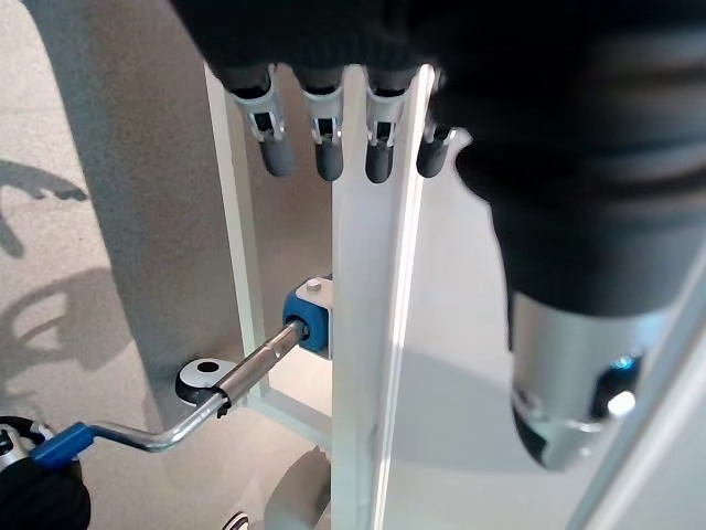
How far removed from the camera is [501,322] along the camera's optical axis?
0.166 metres

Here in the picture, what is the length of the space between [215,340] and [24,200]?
0.344 meters

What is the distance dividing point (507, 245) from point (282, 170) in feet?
0.413

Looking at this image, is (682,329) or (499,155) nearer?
(499,155)

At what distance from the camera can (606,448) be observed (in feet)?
0.519

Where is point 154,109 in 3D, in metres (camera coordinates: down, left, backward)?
(-0.234, 0.280, -0.468)

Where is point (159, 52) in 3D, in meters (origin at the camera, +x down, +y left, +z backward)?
(-0.304, 0.268, -0.456)

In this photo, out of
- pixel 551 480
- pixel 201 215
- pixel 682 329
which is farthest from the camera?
pixel 201 215

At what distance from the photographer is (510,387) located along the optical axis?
0.173 metres

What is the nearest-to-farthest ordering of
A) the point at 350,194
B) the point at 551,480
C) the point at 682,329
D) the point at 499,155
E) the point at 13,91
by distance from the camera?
the point at 499,155 < the point at 682,329 < the point at 551,480 < the point at 350,194 < the point at 13,91

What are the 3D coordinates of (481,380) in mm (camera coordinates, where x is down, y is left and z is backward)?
(50, -62, -179)

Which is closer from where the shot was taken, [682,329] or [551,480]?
[682,329]

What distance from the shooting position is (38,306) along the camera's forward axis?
420 millimetres

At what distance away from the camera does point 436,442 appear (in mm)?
207

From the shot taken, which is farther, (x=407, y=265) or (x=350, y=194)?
(x=350, y=194)

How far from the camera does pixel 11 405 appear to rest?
0.424m

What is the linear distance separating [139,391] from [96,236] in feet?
0.821

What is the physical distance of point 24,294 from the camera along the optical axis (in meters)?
0.409

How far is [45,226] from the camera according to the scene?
0.406m

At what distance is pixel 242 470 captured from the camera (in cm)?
80.3

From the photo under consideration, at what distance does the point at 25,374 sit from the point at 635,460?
60.8cm

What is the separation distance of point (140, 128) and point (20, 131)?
126 millimetres

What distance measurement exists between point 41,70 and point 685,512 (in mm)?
632
